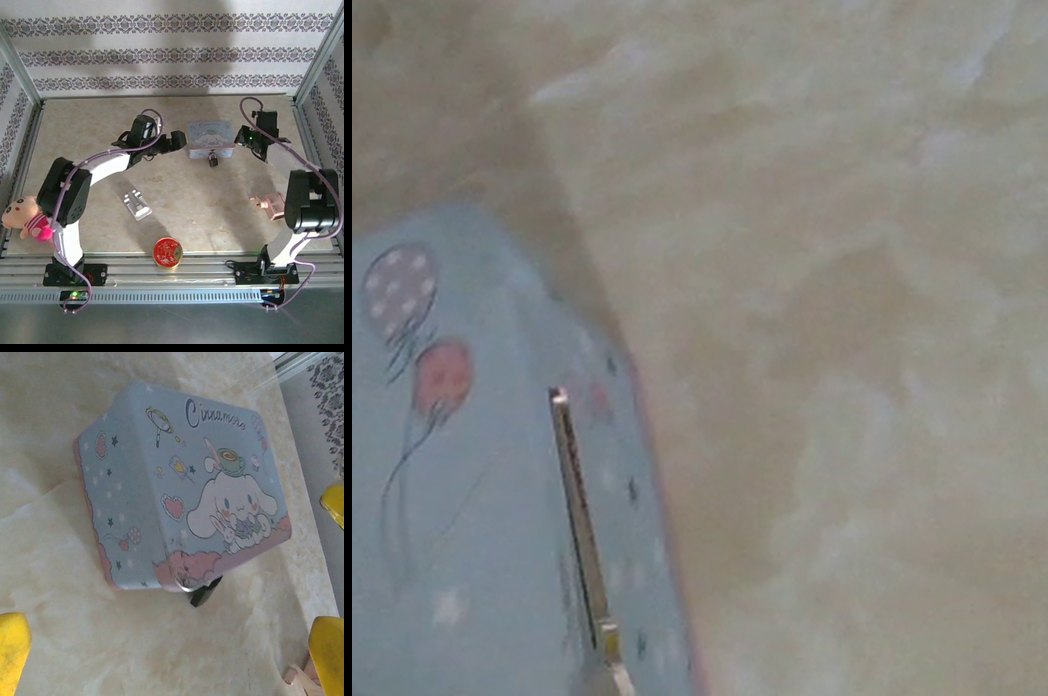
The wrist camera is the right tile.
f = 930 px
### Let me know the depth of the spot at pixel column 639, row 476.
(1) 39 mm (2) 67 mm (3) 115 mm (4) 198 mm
(4)

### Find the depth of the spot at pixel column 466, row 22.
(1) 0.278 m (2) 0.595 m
(1)

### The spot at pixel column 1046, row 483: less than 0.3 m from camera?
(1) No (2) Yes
(2)

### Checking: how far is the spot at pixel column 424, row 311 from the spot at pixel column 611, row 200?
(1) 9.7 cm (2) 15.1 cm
(1)

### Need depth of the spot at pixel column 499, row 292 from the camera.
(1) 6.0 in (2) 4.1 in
(1)

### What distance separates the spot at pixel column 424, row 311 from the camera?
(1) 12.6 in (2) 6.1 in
(2)

